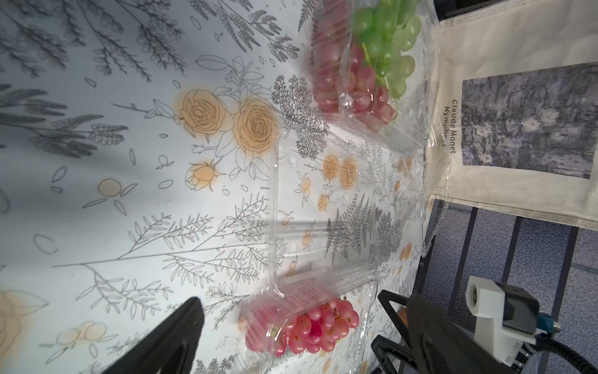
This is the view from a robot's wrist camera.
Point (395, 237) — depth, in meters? 0.44 m
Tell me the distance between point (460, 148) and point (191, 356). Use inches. 21 in
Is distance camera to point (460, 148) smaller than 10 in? no
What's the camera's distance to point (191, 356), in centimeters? 8 cm
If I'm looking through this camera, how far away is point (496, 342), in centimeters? 20 cm
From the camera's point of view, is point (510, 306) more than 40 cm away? no
